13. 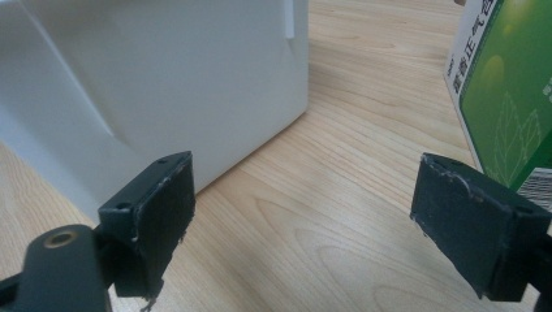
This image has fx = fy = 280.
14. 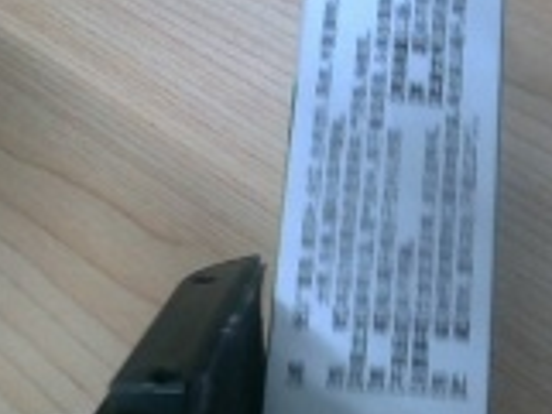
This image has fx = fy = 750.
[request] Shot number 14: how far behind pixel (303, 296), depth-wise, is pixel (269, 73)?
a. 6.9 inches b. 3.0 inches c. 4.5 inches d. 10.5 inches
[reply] c
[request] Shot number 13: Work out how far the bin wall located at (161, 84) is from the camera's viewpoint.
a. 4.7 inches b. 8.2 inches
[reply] a
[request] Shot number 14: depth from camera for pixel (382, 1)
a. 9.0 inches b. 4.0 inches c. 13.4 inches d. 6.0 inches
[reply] b
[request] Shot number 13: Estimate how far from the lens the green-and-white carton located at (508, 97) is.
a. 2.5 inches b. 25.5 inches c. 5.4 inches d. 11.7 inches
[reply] c
